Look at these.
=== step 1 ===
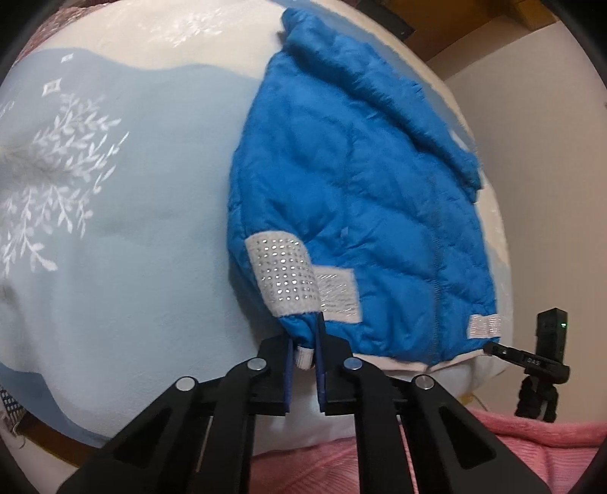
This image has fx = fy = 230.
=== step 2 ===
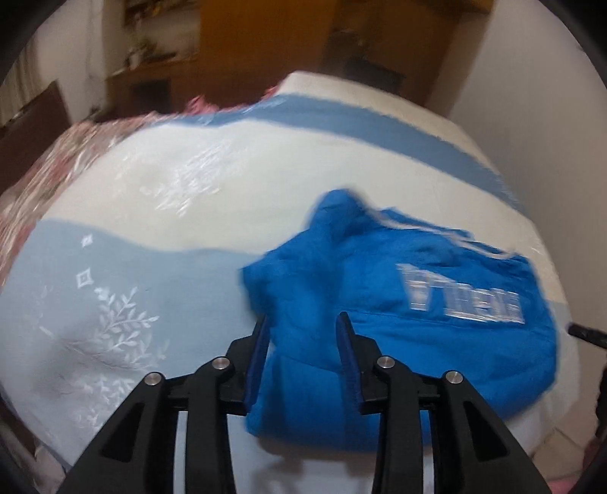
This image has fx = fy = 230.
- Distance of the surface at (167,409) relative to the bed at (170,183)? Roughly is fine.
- around 362 mm
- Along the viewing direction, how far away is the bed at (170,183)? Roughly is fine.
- around 325 mm
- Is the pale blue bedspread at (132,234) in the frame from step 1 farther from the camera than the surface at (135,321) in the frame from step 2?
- no
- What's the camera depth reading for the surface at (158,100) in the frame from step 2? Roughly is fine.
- around 1677 mm
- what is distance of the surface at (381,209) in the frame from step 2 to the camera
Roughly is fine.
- around 354 mm
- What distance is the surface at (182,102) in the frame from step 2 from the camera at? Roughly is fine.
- around 1746 mm
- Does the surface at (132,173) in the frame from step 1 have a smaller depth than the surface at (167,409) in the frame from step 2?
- no
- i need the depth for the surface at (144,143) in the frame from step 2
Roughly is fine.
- around 390 mm
